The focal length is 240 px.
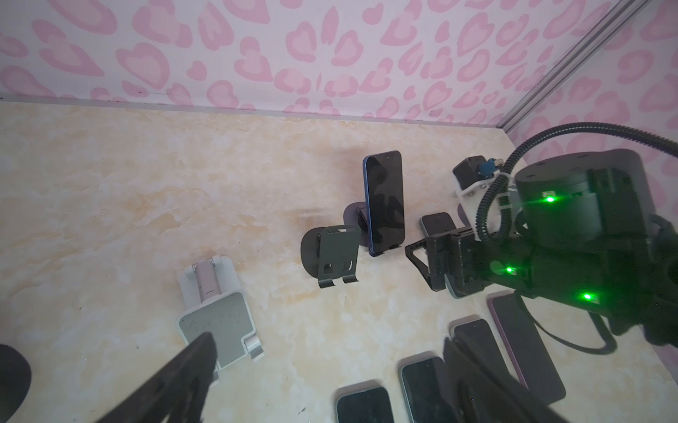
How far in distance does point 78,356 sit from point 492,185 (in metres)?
0.478

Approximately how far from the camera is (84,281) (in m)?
0.288

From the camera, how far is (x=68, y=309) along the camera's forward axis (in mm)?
272

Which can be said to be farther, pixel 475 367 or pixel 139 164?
pixel 139 164

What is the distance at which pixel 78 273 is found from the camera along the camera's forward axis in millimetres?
291

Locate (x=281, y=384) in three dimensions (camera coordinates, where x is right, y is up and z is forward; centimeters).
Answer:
(-5.9, -19.7, 28.9)

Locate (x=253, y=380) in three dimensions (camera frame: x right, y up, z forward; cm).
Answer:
(-9.2, -18.9, 28.3)

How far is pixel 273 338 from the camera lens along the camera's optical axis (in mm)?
309

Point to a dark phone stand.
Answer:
[353,219]

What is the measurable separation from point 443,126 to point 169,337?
0.698 metres

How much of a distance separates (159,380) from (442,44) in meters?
0.621

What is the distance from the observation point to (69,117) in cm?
38.4

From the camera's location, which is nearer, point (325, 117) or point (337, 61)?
point (337, 61)

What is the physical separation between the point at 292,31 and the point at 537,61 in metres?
0.586

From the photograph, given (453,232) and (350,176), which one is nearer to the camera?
(453,232)

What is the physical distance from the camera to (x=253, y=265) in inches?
13.60

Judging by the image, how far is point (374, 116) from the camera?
1.976ft

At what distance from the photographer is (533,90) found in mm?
637
